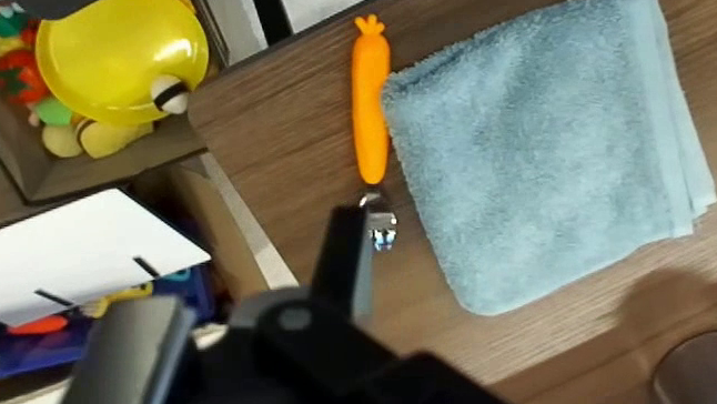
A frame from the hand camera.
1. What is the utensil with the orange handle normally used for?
Picking up and eating food
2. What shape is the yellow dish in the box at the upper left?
Round
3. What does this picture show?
A dark gripper is over a wooden surface holding an orange-handled fork and a folded blue-grey towel, with containers of colorful items to the left.
4. Camera-to-folded blue-grey cloth at (x=542, y=151) range? In millimetres, please.
About 444 millimeters.
